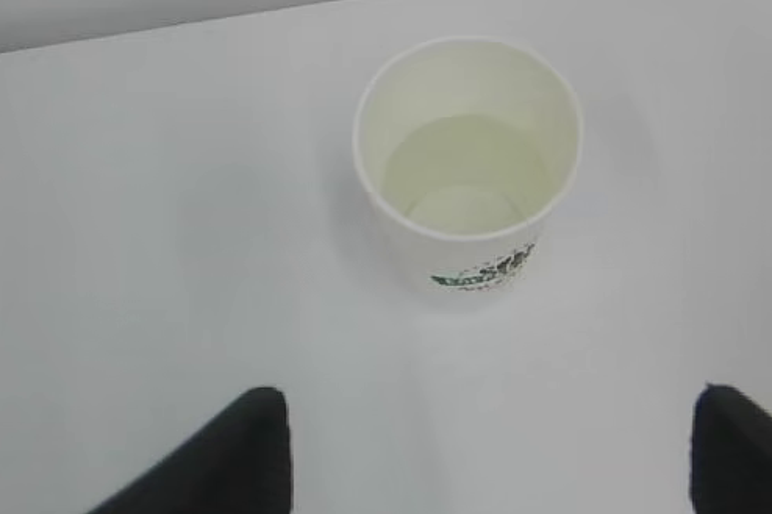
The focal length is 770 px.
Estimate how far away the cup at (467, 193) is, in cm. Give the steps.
True size ≈ 10.3 cm
Edges: (467, 38), (467, 292)
Size in the image = 292 - 38 = 254 px
Distance from the camera = focal length · true size / size in the image = 770 · 10.3 / 254 = 31.2 cm
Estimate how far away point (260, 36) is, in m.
0.443
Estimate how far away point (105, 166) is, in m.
0.401
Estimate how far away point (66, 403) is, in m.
0.346
